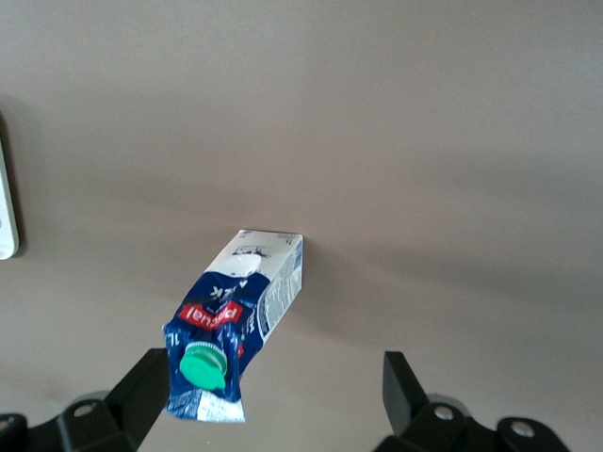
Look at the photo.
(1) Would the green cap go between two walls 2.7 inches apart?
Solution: yes
